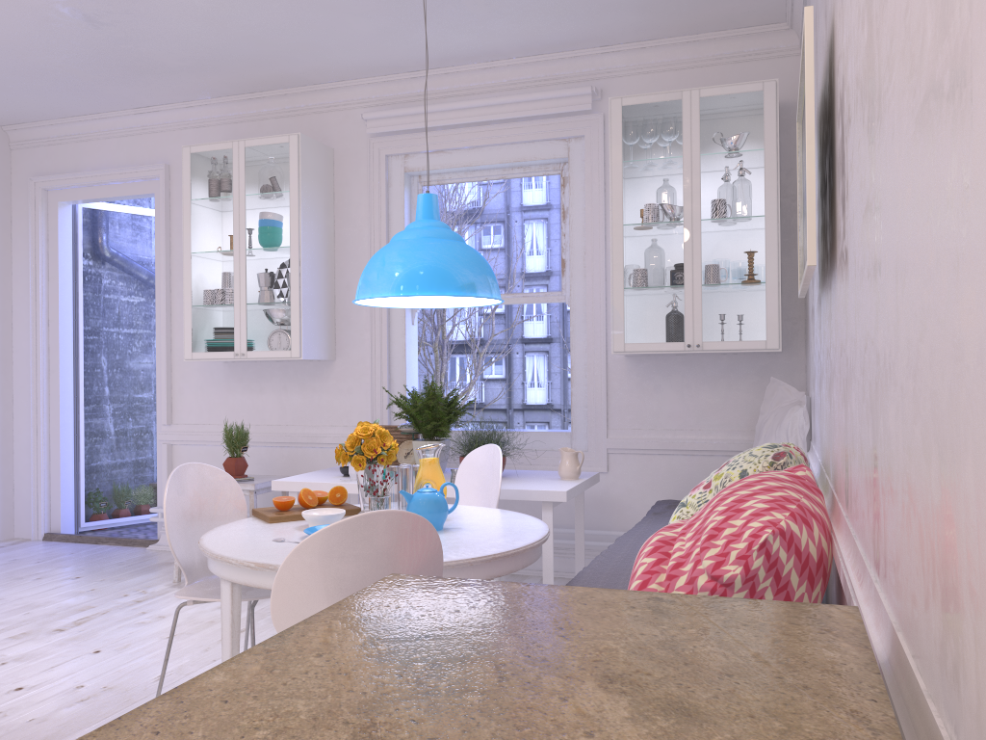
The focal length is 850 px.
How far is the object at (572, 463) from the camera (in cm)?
421.8
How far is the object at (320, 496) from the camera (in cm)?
318.0
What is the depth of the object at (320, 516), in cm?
290.3
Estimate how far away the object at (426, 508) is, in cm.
283.6
